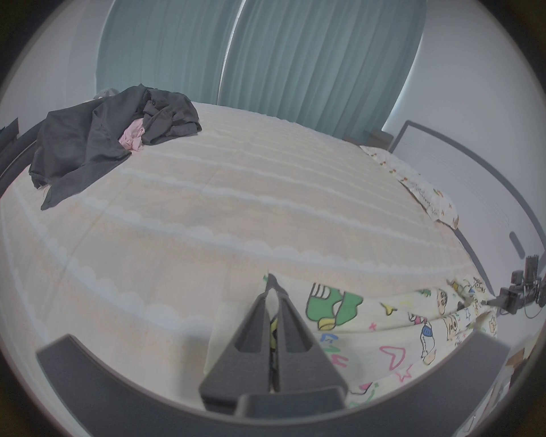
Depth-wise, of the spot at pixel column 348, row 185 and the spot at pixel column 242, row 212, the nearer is the spot at pixel column 242, row 212.
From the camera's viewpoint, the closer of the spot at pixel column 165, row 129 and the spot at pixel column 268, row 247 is the spot at pixel column 268, row 247.
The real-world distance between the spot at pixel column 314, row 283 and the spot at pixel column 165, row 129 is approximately 43.0 cm.
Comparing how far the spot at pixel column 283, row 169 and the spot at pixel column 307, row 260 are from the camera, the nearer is the spot at pixel column 307, row 260.
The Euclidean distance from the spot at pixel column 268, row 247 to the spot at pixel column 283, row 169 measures 19.1 cm.
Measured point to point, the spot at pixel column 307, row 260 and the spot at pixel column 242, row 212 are 8.9 cm apart.
